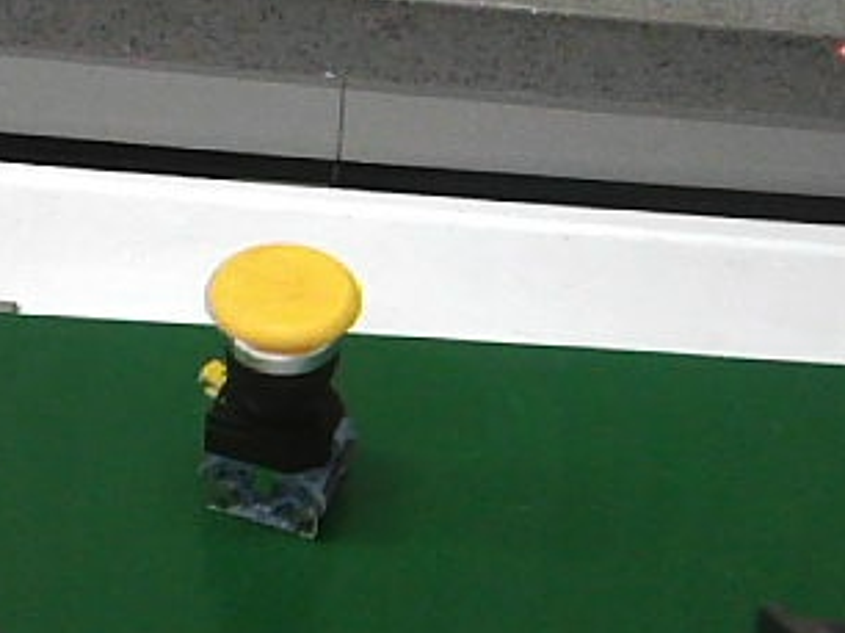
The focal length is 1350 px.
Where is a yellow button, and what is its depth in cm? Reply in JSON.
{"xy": [280, 297], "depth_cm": 32.5}
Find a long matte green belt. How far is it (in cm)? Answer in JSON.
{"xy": [550, 551], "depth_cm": 37.1}
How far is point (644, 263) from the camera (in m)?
0.58
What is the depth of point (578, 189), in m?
0.61
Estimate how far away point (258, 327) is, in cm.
31.9
